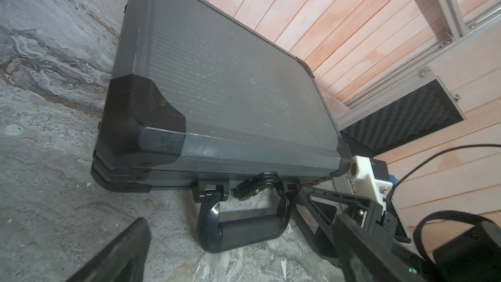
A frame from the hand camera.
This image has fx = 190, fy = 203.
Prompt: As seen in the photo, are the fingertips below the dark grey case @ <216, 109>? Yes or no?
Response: Yes.

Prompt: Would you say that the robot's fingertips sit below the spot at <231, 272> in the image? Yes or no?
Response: No.

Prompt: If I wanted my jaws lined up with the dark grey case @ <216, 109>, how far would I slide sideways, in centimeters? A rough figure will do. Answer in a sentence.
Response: Lining my fingers up with the dark grey case @ <216, 109> takes a sideways move of 2 centimeters left.

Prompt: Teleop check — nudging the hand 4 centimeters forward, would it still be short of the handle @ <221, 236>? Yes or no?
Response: Yes

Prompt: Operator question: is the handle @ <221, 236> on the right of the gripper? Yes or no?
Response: No

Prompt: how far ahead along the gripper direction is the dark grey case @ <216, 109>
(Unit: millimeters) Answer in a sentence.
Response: Along the tool axis, the dark grey case @ <216, 109> sits beyond the tool tip by 83 millimeters.

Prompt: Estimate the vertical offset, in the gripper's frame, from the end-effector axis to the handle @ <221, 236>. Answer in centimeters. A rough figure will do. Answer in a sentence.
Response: The TCP, moving up or down in gripper coordinates to center on the handle @ <221, 236>, needs to go 9 centimeters down.

